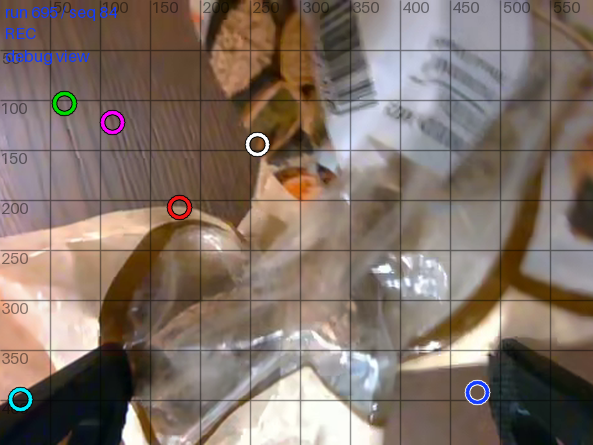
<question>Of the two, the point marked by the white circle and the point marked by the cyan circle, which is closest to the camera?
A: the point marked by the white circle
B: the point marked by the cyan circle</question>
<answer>B</answer>
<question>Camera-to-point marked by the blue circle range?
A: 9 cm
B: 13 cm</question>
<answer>B</answer>
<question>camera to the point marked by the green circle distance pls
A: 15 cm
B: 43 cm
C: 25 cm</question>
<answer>A</answer>
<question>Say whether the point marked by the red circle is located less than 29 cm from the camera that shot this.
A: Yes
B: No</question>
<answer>A</answer>
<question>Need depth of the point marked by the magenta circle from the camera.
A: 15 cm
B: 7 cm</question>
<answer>A</answer>
